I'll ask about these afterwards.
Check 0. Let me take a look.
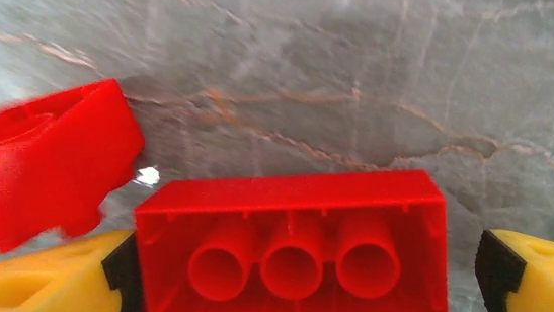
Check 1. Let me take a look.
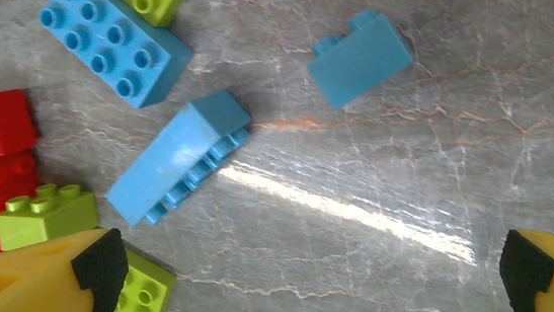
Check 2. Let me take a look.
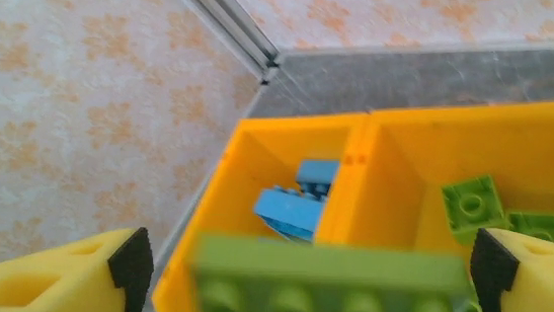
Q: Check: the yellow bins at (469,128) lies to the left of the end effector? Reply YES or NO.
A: NO
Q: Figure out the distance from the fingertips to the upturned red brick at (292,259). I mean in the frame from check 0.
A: ~1.3 centimeters
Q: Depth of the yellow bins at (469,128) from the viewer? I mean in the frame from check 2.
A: ~21.0 centimeters
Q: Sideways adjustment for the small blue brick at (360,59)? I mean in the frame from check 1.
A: 1.6 centimeters right
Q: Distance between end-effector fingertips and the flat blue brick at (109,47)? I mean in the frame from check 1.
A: ~13.3 centimeters
